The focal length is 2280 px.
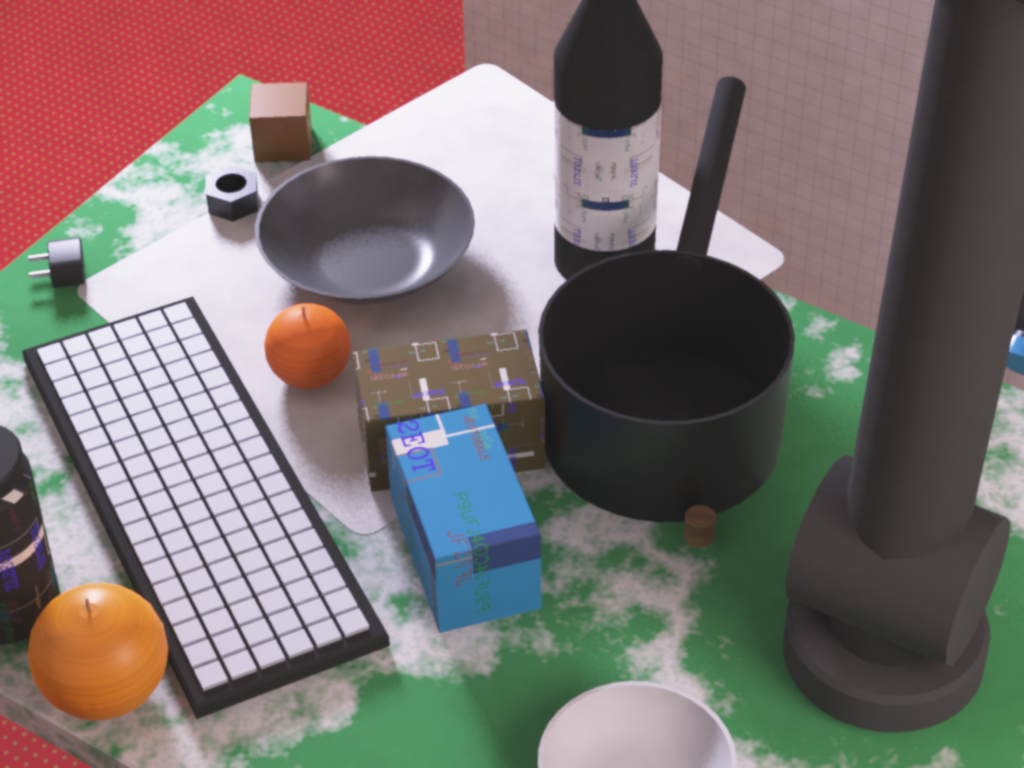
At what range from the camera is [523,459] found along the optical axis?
5.068 feet

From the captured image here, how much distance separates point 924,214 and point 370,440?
0.46 meters

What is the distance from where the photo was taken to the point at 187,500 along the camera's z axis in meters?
1.52

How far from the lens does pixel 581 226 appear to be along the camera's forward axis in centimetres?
164.6

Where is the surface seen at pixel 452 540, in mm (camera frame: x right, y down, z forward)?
(-37, 97, 1413)

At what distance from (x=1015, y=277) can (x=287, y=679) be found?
0.52 metres

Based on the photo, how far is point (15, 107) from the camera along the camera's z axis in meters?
2.98

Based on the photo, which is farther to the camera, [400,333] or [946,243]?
[400,333]

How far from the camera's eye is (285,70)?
3.03m

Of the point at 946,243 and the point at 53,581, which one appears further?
the point at 53,581

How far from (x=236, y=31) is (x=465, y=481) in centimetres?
176.7

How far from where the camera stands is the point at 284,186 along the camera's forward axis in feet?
5.64

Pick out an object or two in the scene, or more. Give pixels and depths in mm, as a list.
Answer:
- block (280, 122): 1771 mm
- plug (63, 263): 1682 mm

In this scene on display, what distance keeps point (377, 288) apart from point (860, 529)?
1.611ft

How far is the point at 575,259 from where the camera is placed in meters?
1.67

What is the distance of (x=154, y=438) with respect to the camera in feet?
5.11

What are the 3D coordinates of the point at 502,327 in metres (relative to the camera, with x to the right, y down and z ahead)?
(-0.007, -0.041, 1.658)

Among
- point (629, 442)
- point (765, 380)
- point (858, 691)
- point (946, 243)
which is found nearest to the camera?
point (946, 243)
